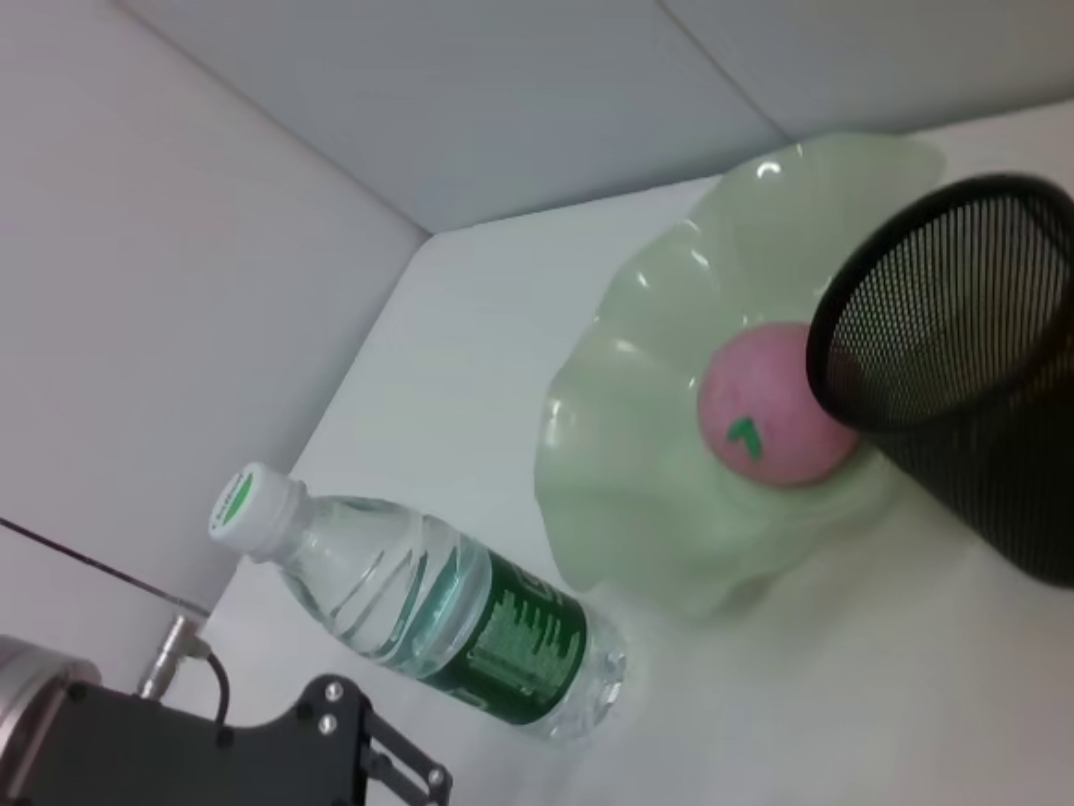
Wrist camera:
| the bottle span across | 58 mm |
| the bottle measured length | 179 mm |
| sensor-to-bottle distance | 417 mm |
